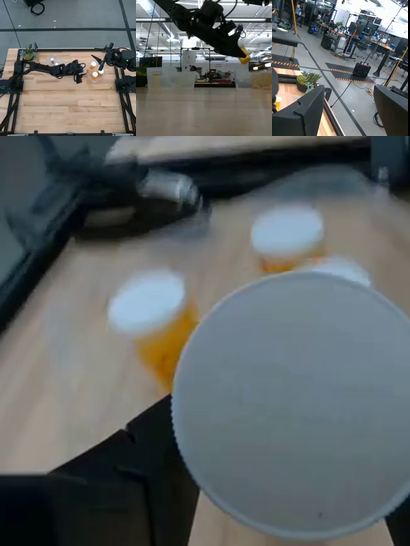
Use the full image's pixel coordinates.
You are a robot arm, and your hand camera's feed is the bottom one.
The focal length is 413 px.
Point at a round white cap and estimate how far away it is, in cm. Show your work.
Pixel: (307, 403)
Opposite edges: (258, 530), (353, 284)
Size in the image = sqrt((353 - 258)**2 + (530 - 284)**2) = 264 px
Actual size ~ 4.3 cm
Depth = focal length * actual size / size in the image = 413 * 4.3 / 264 = 6.7 cm
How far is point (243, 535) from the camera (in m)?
0.20
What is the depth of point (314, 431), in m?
0.07
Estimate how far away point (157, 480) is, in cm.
6.3
